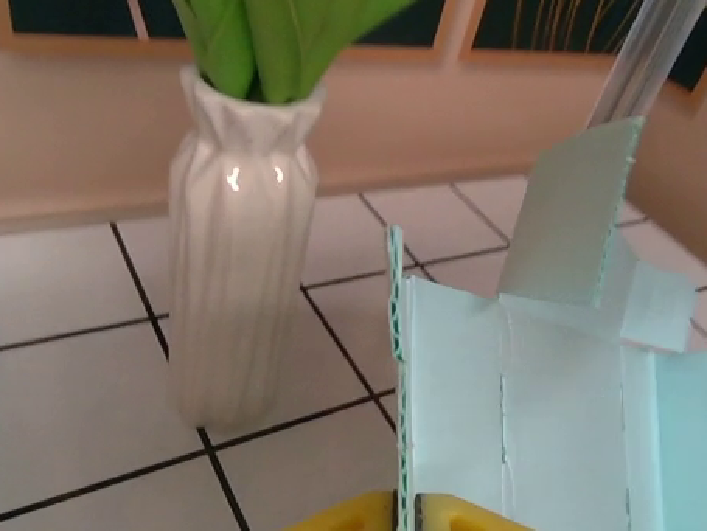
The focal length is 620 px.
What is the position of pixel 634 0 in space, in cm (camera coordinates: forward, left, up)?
(60.8, -28.2, 26.6)

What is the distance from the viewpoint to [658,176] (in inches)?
26.20

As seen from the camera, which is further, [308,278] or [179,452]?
[308,278]

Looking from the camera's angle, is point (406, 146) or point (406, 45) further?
point (406, 146)

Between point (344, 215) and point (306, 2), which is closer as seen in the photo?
point (306, 2)

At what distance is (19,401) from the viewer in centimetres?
31.6

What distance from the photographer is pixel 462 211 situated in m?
0.55

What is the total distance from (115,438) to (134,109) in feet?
0.77

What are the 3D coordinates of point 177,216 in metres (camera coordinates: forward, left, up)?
(0.251, 0.069, 0.019)

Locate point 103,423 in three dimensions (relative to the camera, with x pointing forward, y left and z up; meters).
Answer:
(0.315, 0.126, -0.080)

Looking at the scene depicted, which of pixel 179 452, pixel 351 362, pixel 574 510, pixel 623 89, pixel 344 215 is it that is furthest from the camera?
pixel 623 89

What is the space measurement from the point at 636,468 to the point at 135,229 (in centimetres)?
35.9

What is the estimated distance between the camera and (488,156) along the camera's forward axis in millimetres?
645

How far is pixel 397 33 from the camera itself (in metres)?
0.50

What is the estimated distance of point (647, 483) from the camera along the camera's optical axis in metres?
0.20

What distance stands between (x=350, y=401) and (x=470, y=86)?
13.61 inches

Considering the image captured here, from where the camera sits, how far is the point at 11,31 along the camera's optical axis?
1.237 feet

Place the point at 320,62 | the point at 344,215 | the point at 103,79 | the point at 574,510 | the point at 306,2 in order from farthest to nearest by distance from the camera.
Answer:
1. the point at 344,215
2. the point at 103,79
3. the point at 320,62
4. the point at 306,2
5. the point at 574,510

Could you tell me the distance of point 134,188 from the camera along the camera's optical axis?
47.3 centimetres

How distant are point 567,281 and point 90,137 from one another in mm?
397

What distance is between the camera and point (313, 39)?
20.3 centimetres

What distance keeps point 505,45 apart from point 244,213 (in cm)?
41.5

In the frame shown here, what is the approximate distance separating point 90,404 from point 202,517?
0.09 meters
